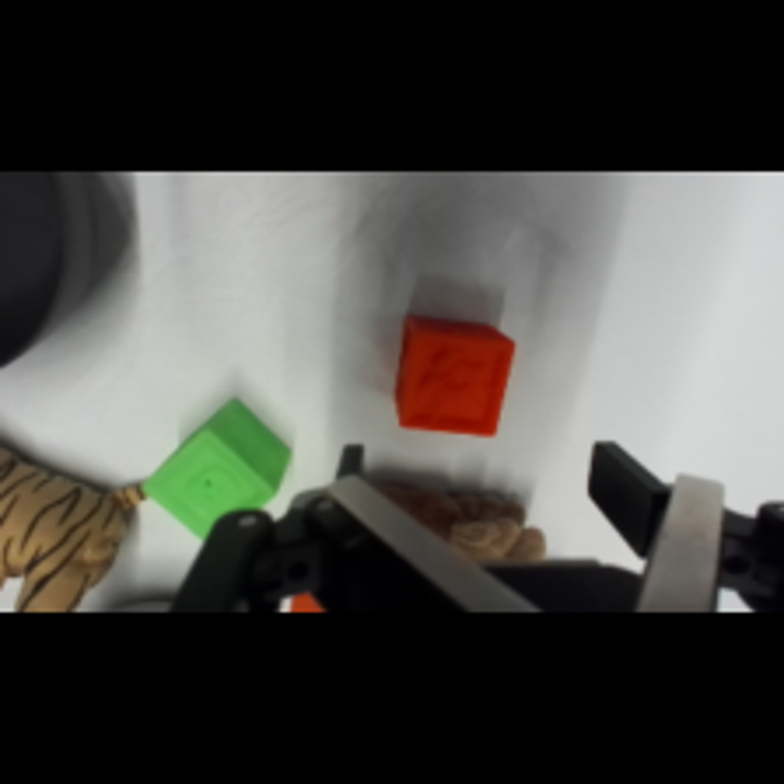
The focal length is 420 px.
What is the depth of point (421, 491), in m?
0.28
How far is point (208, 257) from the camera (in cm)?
24.7
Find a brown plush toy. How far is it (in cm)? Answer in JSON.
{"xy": [61, 533], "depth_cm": 24.7}
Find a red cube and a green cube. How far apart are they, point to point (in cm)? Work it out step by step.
Red cube: pixel (453, 376), depth: about 22.1 cm
Green cube: pixel (232, 463), depth: about 23.7 cm
Offset in the image plane: about 13.0 cm
Depth offset = 23.7 - 22.1 = 1.6 cm
Straight-line distance = sqrt(offset in the image plane^2 + depth offset^2) = sqrt(13.0^2 + 1.6^2) = 13.1 cm
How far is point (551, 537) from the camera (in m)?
0.31
